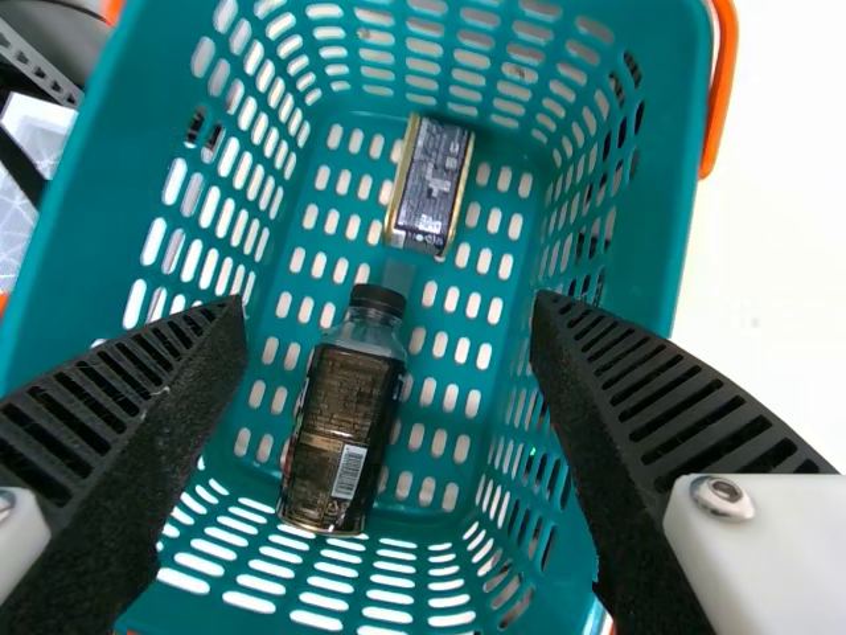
[INFO] width (the can): 0.050 m.
[INFO] width (the dark coffee bottle): 0.063 m.
[INFO] the dark coffee bottle @ [340, 423]–the can @ [431, 184] distance: 0.181 m.
